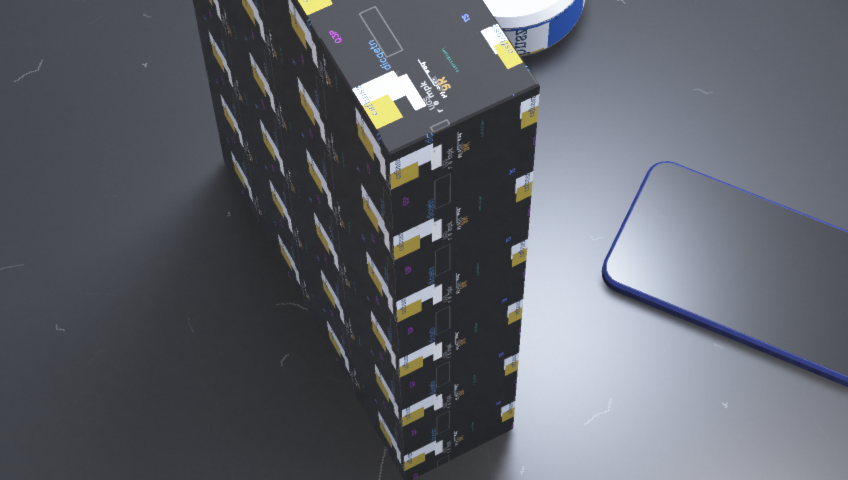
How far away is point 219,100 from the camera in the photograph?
922 mm

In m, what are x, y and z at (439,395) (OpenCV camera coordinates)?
(0.007, 0.066, 0.843)

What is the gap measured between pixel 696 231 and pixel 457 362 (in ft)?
0.627

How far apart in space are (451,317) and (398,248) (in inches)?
3.18

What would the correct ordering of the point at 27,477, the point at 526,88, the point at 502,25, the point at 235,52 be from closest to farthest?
the point at 526,88 → the point at 235,52 → the point at 27,477 → the point at 502,25

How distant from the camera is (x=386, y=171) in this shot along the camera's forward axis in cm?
66.4

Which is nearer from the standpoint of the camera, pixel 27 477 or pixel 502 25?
pixel 27 477

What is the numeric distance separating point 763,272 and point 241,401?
257mm

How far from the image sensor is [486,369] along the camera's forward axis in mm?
845

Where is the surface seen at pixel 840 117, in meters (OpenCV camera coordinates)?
(0.211, -0.062, 1.002)

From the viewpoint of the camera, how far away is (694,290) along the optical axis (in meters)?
0.947

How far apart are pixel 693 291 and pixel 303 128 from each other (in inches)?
10.33

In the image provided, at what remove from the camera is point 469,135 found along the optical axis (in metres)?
0.666

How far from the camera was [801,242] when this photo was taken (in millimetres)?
959

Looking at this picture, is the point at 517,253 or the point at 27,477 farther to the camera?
the point at 27,477

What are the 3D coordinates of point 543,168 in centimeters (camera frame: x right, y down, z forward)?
(6.0, -3.6, 99.0)

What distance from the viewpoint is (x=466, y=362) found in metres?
0.828

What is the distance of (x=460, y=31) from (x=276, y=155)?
7.62 inches

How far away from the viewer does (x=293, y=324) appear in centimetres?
95.0

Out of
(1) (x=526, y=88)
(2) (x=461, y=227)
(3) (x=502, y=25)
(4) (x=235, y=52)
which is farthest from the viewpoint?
(3) (x=502, y=25)

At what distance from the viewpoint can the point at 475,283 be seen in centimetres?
76.7

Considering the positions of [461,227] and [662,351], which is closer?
[461,227]

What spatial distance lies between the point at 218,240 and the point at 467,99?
13.29 inches
